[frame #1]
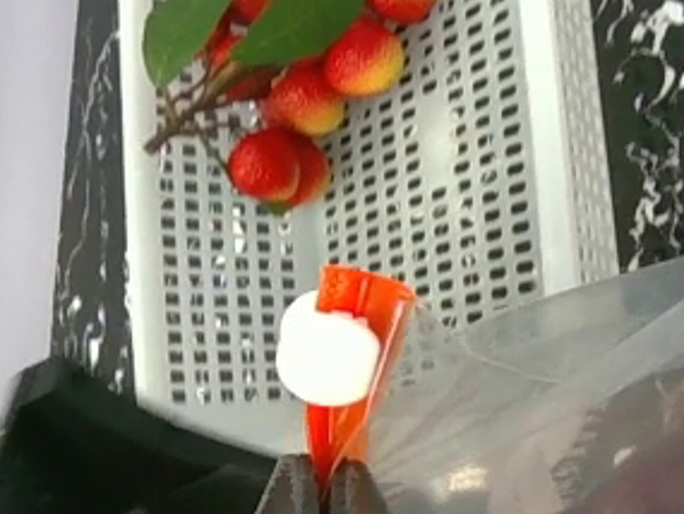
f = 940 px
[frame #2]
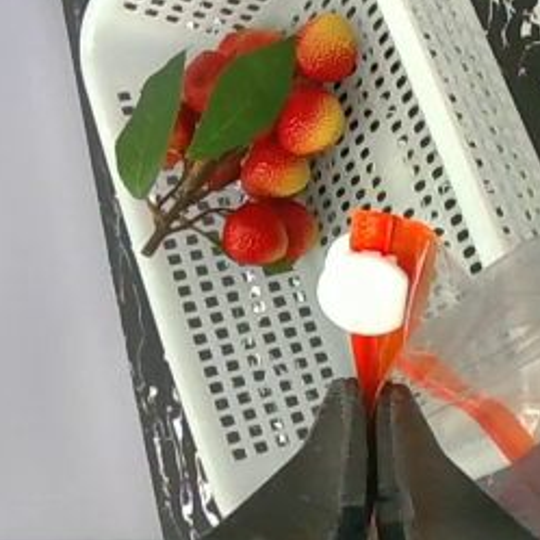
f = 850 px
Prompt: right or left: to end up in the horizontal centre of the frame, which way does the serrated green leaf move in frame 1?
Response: right

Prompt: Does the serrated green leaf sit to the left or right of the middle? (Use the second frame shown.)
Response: left

